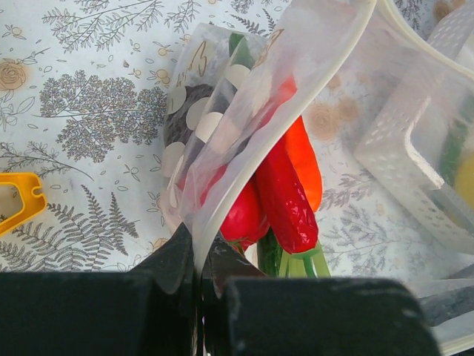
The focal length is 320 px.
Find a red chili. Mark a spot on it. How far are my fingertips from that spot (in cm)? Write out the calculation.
Where the fingertips would meet: pixel (199, 221), depth ≈ 14.9 cm
Red chili: pixel (288, 211), depth ≈ 19.6 cm
Forward = object depth - fingertip depth = 19.6 - 14.9 = 4.7 cm
Right of the fingertips ≈ 5.4 cm
Down from the fingertips ≈ -0.1 cm
Total distance = √(forward² + right² + down²) = √(4.7² + 5.4² + (-0.1)²) = 7.2 cm
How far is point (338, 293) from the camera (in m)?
0.033
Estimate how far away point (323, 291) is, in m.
0.033
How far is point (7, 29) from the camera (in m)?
0.292
